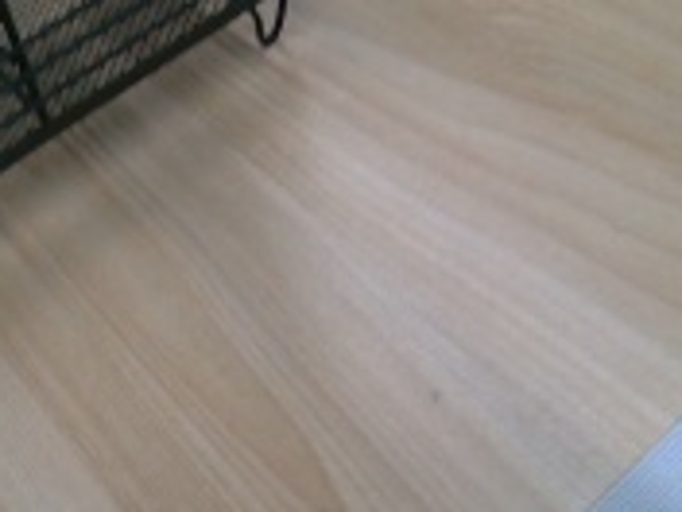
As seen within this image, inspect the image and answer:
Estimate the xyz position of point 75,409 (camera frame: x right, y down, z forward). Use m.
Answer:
(-0.068, 0.039, 0.208)

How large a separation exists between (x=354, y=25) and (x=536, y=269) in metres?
0.111

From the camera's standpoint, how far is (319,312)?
0.738 feet

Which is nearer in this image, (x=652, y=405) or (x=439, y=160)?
(x=652, y=405)

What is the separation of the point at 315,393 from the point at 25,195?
110 millimetres

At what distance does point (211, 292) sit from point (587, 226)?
10.5 centimetres

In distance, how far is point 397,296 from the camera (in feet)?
0.748

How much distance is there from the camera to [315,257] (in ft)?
0.771

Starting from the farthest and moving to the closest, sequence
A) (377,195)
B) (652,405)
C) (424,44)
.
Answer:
(424,44)
(377,195)
(652,405)

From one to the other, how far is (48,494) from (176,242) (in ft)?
0.258

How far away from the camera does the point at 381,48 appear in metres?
0.285

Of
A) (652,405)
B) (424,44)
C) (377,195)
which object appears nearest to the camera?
(652,405)

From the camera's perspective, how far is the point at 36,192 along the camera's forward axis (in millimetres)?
249

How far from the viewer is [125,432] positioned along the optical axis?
20.4 centimetres

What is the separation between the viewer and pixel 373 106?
0.269 metres

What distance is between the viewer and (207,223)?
9.52 inches

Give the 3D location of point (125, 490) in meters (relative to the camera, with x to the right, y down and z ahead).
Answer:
(-0.052, 0.056, 0.196)

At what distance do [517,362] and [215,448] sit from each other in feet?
0.257

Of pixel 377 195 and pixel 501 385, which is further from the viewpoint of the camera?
pixel 377 195

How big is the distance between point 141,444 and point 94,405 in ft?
0.056

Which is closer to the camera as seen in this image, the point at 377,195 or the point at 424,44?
the point at 377,195

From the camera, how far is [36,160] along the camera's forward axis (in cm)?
25.6

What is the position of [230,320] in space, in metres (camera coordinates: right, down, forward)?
(-0.030, 0.017, 0.224)
